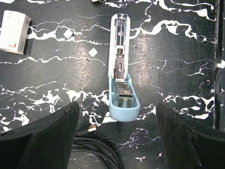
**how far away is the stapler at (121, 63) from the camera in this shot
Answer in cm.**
around 21 cm

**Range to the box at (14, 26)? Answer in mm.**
around 210 mm

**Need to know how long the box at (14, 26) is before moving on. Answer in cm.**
around 6 cm

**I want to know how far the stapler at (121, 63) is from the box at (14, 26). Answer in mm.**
around 157 mm

